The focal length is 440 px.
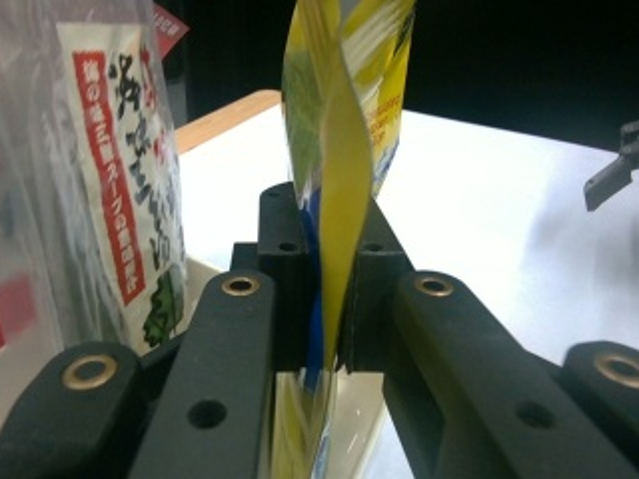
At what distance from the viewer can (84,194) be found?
4.68 inches

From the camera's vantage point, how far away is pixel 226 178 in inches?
17.98

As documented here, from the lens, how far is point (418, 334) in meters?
0.071

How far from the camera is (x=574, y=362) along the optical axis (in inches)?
2.54

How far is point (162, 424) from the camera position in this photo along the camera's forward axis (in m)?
0.049

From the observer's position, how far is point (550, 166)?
516 millimetres

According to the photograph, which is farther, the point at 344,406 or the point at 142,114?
the point at 344,406

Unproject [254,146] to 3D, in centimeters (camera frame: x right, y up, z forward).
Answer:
(-7.9, 11.3, 52.1)

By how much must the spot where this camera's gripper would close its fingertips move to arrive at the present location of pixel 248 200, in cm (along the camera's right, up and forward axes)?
(-6.6, 3.4, 31.6)

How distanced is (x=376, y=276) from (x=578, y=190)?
1.543 feet

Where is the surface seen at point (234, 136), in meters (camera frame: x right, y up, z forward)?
(-0.108, 0.130, 0.541)

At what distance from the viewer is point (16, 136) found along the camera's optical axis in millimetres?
103

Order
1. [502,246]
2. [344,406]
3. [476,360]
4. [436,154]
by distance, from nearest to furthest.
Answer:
[476,360]
[344,406]
[502,246]
[436,154]

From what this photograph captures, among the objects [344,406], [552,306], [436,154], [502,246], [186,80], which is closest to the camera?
[344,406]

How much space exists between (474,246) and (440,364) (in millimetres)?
340

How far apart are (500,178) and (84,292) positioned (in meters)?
0.456

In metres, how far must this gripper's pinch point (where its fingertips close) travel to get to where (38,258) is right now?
0.075

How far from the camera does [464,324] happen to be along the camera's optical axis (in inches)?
2.73

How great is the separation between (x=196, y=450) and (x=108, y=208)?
0.102 metres

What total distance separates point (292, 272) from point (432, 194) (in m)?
0.385

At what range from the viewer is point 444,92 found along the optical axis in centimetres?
72.5

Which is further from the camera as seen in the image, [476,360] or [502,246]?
[502,246]

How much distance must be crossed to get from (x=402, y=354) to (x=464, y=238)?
12.98 inches

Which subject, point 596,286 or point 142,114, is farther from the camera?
point 596,286

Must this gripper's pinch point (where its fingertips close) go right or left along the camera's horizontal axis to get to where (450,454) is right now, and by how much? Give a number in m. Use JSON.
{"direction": "right", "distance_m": 0.022}

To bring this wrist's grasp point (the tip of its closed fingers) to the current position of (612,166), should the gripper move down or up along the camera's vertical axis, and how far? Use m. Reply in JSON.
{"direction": "up", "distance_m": 0.051}

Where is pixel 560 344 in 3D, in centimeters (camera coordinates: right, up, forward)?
(16.0, -7.0, 30.0)
